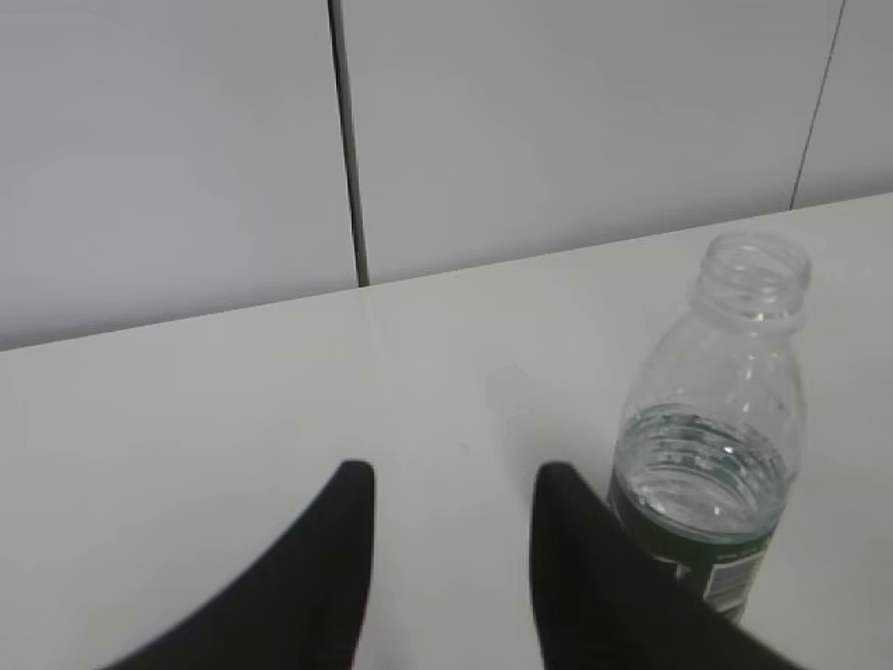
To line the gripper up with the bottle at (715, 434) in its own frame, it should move 3.3 inches to the right and 1.8 inches down.
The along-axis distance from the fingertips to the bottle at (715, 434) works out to 3.7 inches.
